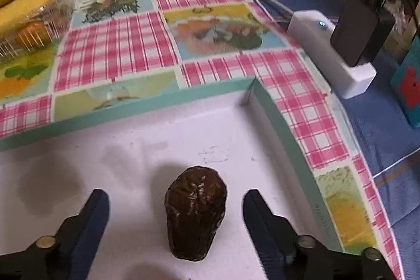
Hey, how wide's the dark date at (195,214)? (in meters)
For the dark date at (195,214), the width is 0.033 meters.
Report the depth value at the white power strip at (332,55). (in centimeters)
The camera sees the white power strip at (332,55) at a depth of 20.0 centimeters.
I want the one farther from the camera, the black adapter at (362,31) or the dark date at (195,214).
Ranking the black adapter at (362,31) and the dark date at (195,214) by depth, the farther comes out as the black adapter.
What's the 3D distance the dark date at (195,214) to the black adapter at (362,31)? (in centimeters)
The distance separating the dark date at (195,214) and the black adapter at (362,31) is roughly 20.6 centimeters.
